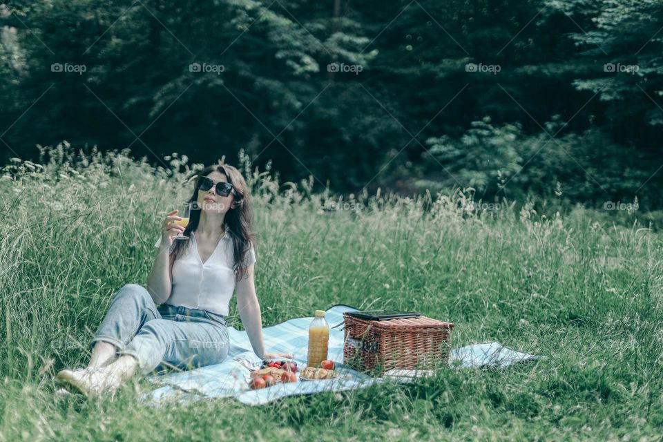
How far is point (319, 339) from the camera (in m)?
3.562
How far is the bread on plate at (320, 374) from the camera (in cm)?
328.7
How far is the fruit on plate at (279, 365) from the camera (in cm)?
345.1
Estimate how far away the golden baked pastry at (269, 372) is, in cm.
327.0
